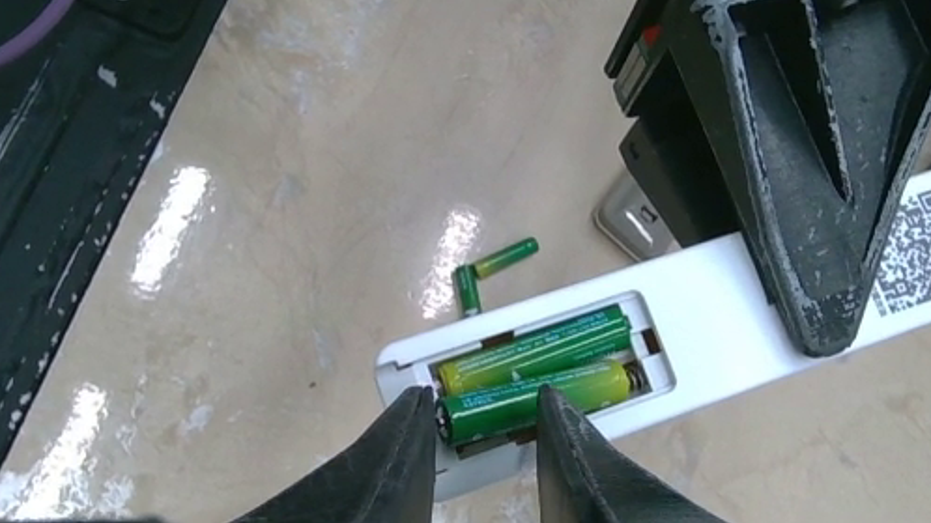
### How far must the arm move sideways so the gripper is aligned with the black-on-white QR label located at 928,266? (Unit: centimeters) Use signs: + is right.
10

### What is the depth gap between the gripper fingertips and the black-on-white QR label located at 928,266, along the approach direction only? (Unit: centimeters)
4

